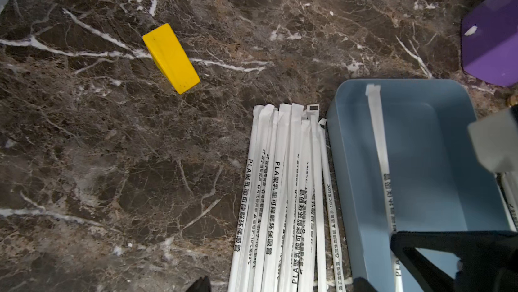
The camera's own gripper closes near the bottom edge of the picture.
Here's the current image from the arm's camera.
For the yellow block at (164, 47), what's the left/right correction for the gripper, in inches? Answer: left by 4.4
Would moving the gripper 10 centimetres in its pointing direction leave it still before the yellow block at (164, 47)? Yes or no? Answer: yes
